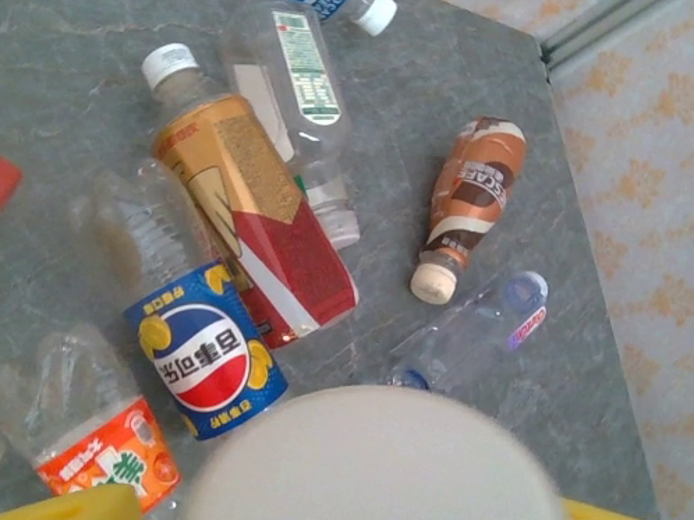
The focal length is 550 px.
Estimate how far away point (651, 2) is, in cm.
59.9
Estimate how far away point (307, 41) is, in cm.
34.8
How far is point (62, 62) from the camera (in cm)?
31.8
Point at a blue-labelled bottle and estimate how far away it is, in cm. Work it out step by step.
Location: (190, 319)
Edge pixels: (130, 321), (226, 270)
Span in the image = sqrt((226 - 130)^2 + (321 - 270)^2) = 109 px
Real span ≈ 5.4 cm
Distance = focal length * real span / span in the image = 550 * 5.4 / 109 = 27.2 cm
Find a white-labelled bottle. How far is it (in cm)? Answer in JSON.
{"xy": [273, 50], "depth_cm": 33.5}
